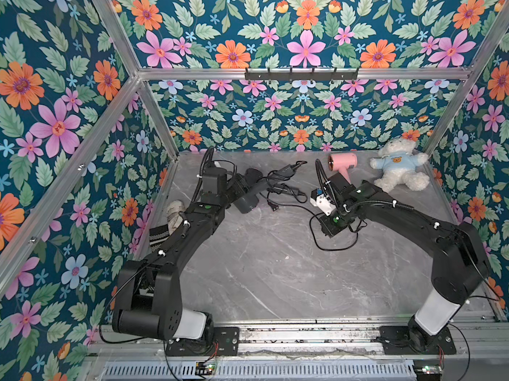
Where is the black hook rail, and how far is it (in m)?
(269, 76), 0.934 m
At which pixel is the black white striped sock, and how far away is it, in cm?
(156, 233), 96.2 cm
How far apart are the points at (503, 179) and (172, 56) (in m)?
1.163
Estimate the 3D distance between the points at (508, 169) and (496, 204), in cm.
12.6
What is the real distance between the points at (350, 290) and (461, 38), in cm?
90.7
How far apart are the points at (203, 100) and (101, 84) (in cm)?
34.4
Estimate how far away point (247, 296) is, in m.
0.840
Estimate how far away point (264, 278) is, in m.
0.871
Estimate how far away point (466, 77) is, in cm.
94.6
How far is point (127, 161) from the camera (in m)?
0.939
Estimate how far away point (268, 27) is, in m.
0.840
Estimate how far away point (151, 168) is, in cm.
110.1
